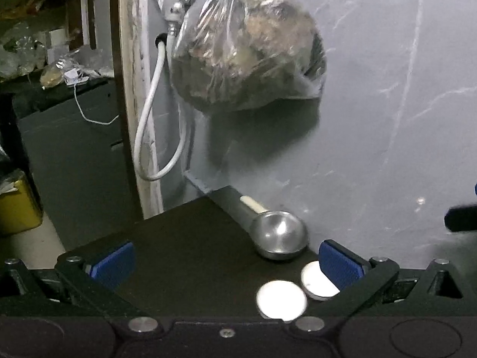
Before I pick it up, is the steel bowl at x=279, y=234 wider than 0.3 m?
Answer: No.
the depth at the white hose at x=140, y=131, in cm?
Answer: That's 65.4 cm.
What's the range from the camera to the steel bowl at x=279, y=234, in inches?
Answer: The depth is 23.1 in.
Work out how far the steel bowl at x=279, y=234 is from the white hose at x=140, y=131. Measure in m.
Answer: Approximately 0.398 m.
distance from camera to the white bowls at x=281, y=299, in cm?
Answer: It's roughly 45.0 cm from the lens.
